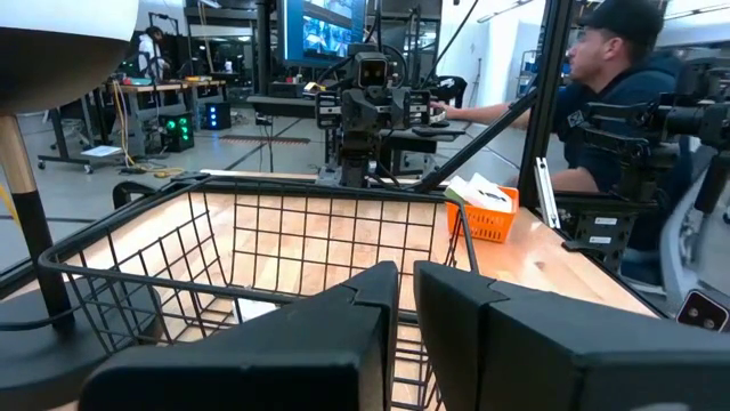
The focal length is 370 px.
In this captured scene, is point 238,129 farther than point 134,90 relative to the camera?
Yes

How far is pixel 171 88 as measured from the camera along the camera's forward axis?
4.49 meters

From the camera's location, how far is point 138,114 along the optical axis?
13.654ft

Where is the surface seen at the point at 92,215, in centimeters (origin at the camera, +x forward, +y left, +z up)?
(271.9, 204.7, -4.1)

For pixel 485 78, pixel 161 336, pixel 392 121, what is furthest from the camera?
pixel 485 78

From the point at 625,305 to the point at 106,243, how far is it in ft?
2.23

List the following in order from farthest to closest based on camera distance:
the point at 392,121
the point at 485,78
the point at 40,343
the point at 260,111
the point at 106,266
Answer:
the point at 485,78 > the point at 260,111 > the point at 392,121 > the point at 106,266 > the point at 40,343

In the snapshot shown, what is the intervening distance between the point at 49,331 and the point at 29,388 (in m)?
0.06

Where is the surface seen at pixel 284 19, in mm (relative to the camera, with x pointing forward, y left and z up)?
(1183, 269, 611)

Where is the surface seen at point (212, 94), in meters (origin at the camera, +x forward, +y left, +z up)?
(5.263, 2.225, 1.652)

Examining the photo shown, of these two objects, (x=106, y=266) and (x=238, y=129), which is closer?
(x=106, y=266)

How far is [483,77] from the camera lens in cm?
481.9

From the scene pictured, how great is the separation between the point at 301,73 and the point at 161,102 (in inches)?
164.70

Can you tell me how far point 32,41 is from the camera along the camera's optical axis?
8.49 inches

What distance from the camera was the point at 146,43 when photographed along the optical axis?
4277mm

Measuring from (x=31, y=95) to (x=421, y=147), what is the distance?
1.06m

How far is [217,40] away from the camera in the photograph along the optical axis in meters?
4.90

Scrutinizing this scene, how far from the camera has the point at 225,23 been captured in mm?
4848

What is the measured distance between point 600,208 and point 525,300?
832 millimetres

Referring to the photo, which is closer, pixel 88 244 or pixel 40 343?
pixel 40 343

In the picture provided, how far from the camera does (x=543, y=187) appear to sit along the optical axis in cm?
70.4

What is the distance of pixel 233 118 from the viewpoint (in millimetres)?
5378

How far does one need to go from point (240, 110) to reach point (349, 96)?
17.440 feet
